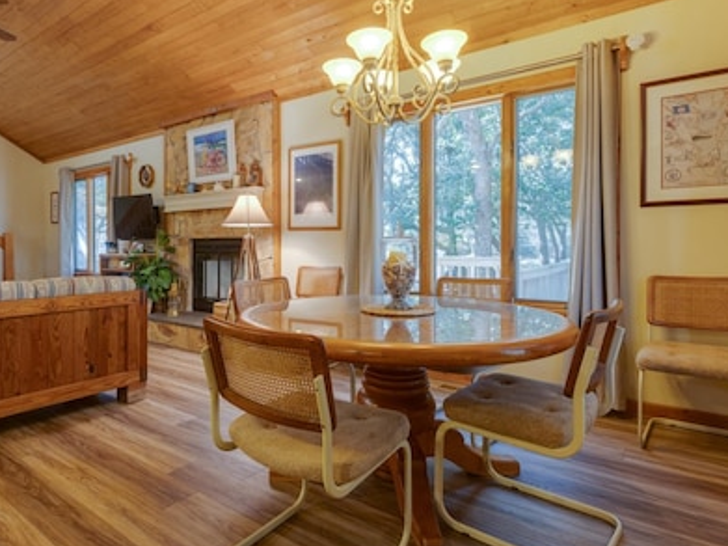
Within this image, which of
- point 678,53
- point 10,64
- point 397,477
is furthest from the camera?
point 10,64

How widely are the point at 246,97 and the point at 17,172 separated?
4737 millimetres

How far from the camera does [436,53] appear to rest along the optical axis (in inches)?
82.4

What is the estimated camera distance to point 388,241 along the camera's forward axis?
4152mm

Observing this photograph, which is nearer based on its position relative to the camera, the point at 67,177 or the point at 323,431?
the point at 323,431

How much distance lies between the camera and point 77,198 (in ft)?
22.1

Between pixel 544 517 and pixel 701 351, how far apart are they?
4.43 ft

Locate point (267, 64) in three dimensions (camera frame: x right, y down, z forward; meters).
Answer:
(-0.90, -1.90, 4.12)

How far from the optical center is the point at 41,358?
8.59ft

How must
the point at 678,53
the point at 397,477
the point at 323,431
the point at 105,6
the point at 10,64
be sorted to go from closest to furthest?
the point at 323,431
the point at 397,477
the point at 678,53
the point at 105,6
the point at 10,64

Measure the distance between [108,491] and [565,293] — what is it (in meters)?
2.97

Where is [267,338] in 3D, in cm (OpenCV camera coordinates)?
(-26, 16, 120)

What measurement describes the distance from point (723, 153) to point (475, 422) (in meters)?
2.29

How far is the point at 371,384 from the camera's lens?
7.21 ft

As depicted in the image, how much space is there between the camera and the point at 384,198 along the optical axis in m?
4.06

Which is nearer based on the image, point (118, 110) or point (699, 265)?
point (699, 265)

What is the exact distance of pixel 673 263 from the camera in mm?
3052

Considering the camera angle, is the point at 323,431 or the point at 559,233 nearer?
the point at 323,431

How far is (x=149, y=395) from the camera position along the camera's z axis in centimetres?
324

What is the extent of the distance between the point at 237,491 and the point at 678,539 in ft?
5.58

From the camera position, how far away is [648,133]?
3.05 metres

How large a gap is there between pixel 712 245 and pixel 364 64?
2275 mm

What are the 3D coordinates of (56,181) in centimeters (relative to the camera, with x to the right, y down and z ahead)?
(-491, -146, 689)
